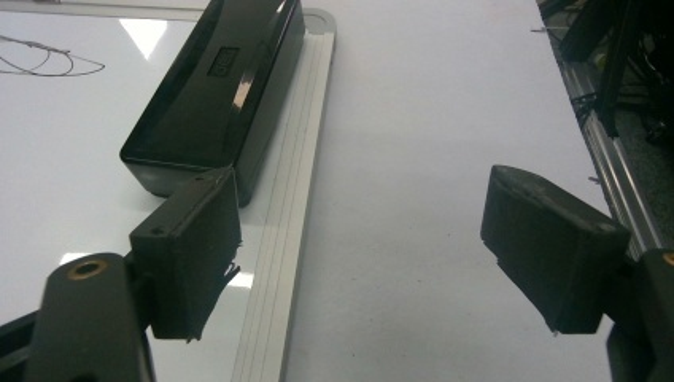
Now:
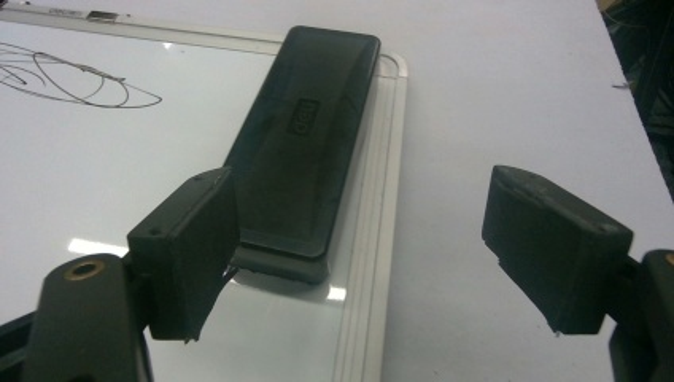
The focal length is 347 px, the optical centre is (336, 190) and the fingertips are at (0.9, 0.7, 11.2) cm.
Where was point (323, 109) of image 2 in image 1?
[242, 53]
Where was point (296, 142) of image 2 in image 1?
[215, 82]
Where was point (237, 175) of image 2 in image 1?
[159, 113]
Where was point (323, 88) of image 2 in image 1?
[244, 36]
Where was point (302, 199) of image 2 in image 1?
[216, 126]
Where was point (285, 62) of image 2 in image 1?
[209, 18]
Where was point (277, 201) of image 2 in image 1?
[193, 129]
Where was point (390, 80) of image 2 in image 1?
[316, 35]
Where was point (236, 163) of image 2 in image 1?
[158, 103]
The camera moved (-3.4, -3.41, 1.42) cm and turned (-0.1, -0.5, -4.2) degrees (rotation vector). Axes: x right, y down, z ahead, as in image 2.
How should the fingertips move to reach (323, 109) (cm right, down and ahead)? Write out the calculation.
In image 1: (242, 53)
Lens distortion: small
Corrected for the turn = (242, 53) rotated by (0.1, 0.5, 4.2) degrees = (255, 46)
Disparity in x = 255 − 323 = -68 px
Pixels from centre = 255 − 336 = -81 px
Depth = (focal length × move right − pixels from centre × move ahead) / disparity = (347 × (-3.4) − (-81) × 1.42) / (-68) = (-1179.8 − (-115.02)) / (-68) = -1064.78 / (-68) = 15.7 cm
Right of the camera = (x − centre x) × depth / focal length = (323 − 336) × 15.7 / 347 = -0.6 cm
Down from the camera = (y − centre y) × depth / focal length = (109 − 190) × 15.7 / 347 = -3.7 cm
From the fingertips = (right, down, depth) − fingertips = (-0.6, -3.7, 15.7) − (0.9, 0.7, 11.2) = (-1.5, -4.4, 4.5) cm
Would closing now pinch that exact spot? no
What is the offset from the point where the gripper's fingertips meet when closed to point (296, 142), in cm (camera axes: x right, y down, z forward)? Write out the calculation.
In image 1: (215, 82)
Lens distortion: small
Corrected for the turn = (215, 82) rotated by (0.1, 0.5, 4.2) degrees = (227, 73)
Disparity in x = 227 − 296 = -69 px
Pixels from centre = 227 − 336 = -109 px
Depth = (focal length × move right − pixels from centre × move ahead) / disparity = (347 × (-3.4) − (-109) × 1.42) / (-69) = (-1179.8 − (-154.78)) / (-69) = -1025.02 / (-69) = 14.9 cm
Right of the camera = (x − centre x) × depth / focal length = (296 − 336) × 14.9 / 347 = -1.7 cm
Down from the camera = (y − centre y) × depth / focal length = (142 − 190) × 14.9 / 347 = -2.1 cm
From the fingertips = (right, down, depth) − fingertips = (-1.7, -2.1, 14.9) − (0.9, 0.7, 11.2) = (-2.6, -2.8, 3.7) cm
Would closing now pinch that exact spot? no
